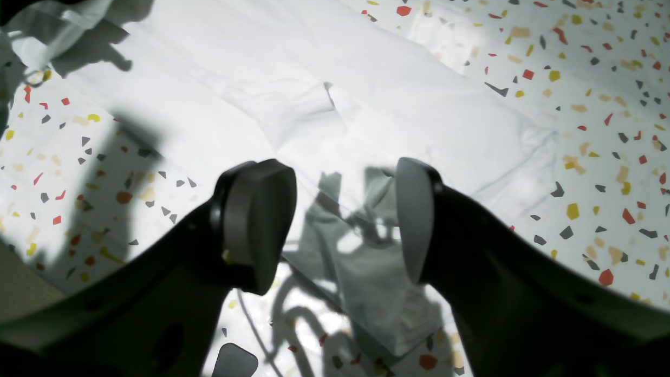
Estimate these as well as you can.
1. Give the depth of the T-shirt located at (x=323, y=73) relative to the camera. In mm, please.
304 mm
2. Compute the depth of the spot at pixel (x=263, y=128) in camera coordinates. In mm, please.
285 mm
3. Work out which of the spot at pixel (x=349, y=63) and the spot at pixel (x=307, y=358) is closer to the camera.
the spot at pixel (x=307, y=358)
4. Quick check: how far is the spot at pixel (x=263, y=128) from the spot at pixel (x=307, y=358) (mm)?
206 mm
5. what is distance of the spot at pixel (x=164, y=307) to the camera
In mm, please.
63 mm
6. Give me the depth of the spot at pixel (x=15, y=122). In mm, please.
296 mm
